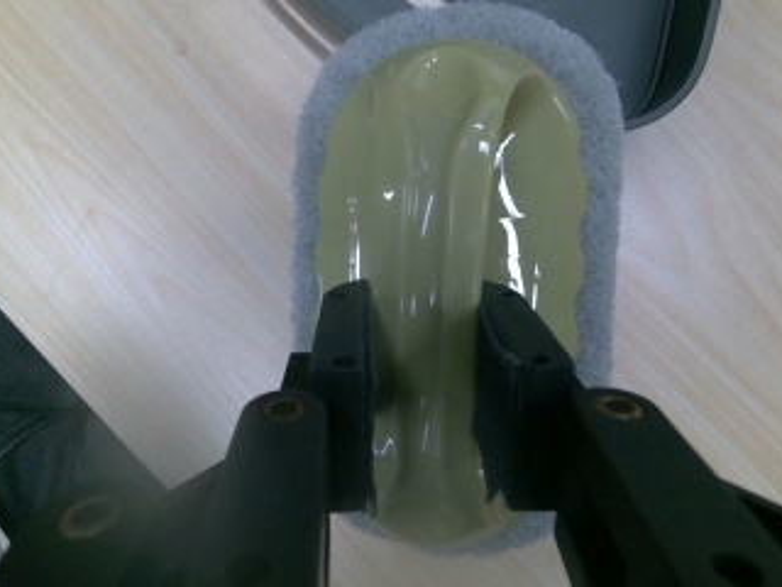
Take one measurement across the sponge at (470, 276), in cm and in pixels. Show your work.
Real span: about 7.8 cm
Edges: (294, 267), (613, 285)
Span in the image = sqrt((613 - 294)^2 + (285 - 267)^2) = 320 px
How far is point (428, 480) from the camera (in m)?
0.102
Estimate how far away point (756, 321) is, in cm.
20.7
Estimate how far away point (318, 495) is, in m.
0.057
